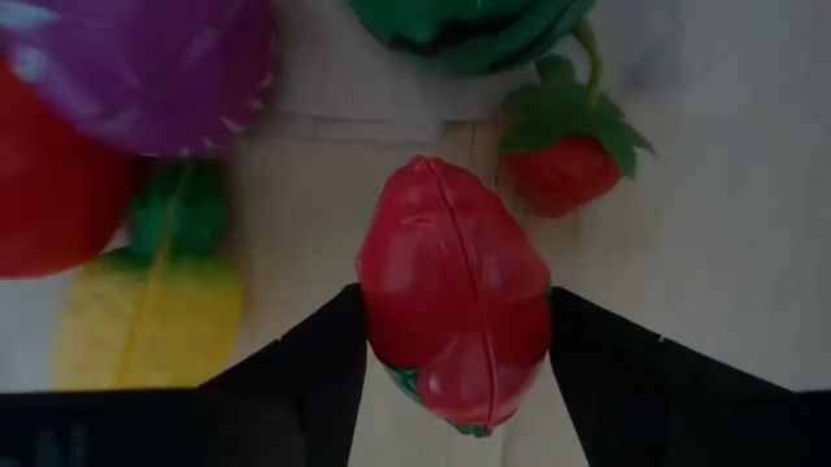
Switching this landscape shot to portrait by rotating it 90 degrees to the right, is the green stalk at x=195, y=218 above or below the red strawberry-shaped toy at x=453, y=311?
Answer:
above
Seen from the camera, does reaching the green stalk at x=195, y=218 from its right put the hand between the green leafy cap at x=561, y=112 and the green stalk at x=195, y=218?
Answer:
yes
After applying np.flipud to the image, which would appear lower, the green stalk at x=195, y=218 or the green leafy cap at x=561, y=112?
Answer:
the green leafy cap
